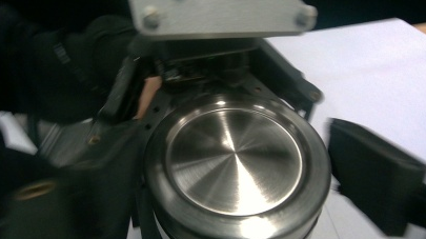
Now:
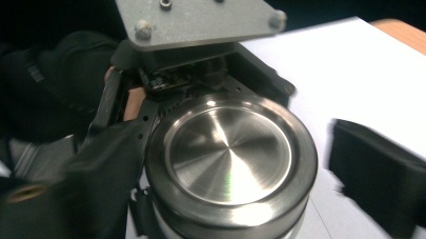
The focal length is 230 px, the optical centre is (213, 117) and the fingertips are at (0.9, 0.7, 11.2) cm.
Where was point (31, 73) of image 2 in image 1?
[58, 55]
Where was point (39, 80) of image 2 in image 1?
[65, 62]
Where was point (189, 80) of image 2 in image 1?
[206, 74]
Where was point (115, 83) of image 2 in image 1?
[129, 70]
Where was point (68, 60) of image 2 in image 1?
[96, 43]
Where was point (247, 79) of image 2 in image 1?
[270, 79]
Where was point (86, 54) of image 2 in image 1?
[113, 38]
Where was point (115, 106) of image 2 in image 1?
[127, 94]
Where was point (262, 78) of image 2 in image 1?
[285, 80]
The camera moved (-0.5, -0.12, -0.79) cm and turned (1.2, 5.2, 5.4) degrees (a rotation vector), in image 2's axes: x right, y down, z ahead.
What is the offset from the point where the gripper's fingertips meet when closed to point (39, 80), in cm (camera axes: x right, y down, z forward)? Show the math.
Same point in image 1: (65, 62)
Lens distortion: small
With the camera's turn undone = (65, 62) rotated by (-1.2, -5.2, -5.4) degrees = (30, 80)
Shift in x = 30 − 39 = -9 px, too small to triangulate
Estimated depth ≈ 24.1 cm
Right of the camera ≈ -18.5 cm
Down from the camera ≈ -3.9 cm
Offset = (right, down, depth) − fingertips = (-18.5, -3.9, 24.1) − (0.9, 0.7, 11.2) = (-19.4, -4.6, 12.9) cm
Is that point where the fingertips would close? no
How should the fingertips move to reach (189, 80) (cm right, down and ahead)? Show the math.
Same point in image 1: (206, 74)
Lens distortion: small
With the camera's turn undone = (206, 74) rotated by (-1.2, -5.2, -5.4) degrees = (181, 80)
Shift in x = 181 − 189 = -8 px, too small to triangulate
Estimated depth ≈ 13.8 cm
Right of the camera = (x − centre x) × depth ÷ focal length = (189 − 213) × 13.8 ÷ 230 = -1.4 cm
Down from the camera = (y − centre y) × depth ÷ focal length = (80 − 117) × 13.8 ÷ 230 = -2.2 cm
Offset = (right, down, depth) − fingertips = (-1.4, -2.2, 13.8) − (0.9, 0.7, 11.2) = (-2.3, -2.9, 2.6) cm
Is that point where the fingertips would close? no
